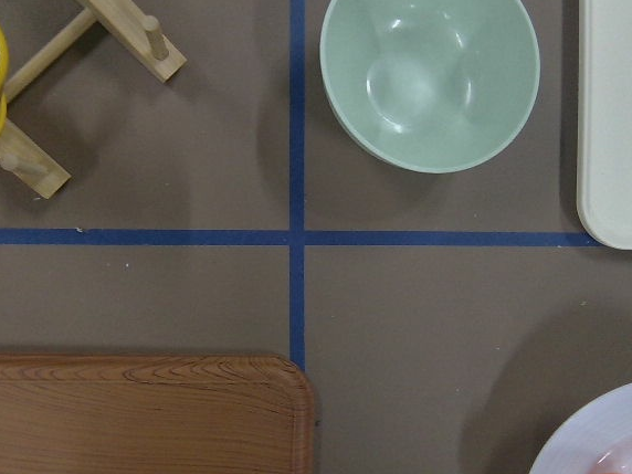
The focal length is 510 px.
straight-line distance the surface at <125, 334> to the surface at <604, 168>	35.2 cm
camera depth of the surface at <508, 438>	36.4 cm
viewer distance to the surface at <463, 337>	35.9 cm
